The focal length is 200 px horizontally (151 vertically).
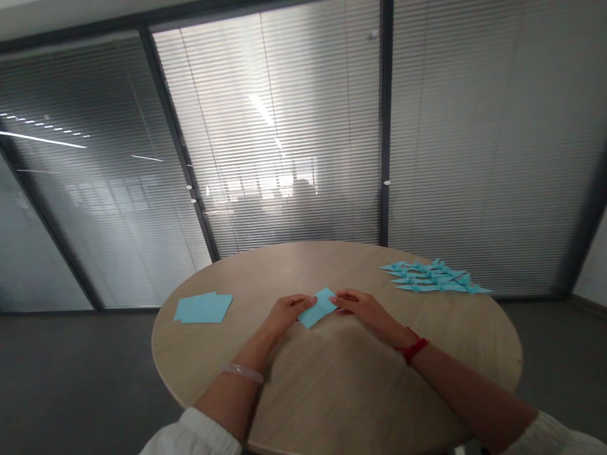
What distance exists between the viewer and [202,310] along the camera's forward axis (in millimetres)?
490

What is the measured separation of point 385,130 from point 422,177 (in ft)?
1.37

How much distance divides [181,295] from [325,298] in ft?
1.45

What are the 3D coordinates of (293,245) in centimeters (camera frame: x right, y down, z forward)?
(-5.5, 12.1, 103.8)

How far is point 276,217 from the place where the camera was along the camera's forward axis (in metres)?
2.38

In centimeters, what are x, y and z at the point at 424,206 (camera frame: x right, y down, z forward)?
(69.9, -16.3, 127.8)

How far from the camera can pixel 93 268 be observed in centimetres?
151.7

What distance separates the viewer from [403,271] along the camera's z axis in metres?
0.64

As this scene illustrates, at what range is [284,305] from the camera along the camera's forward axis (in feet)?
1.28

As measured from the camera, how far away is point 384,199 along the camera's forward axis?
121.2cm

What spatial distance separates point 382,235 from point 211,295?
107.0 cm

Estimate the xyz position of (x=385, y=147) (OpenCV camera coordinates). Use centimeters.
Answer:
(41.4, -54.9, 110.0)

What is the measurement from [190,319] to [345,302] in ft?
1.22

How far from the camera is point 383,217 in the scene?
1.23 metres

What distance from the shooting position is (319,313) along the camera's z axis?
1.340 ft

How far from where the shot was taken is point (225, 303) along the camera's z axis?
1.715 feet
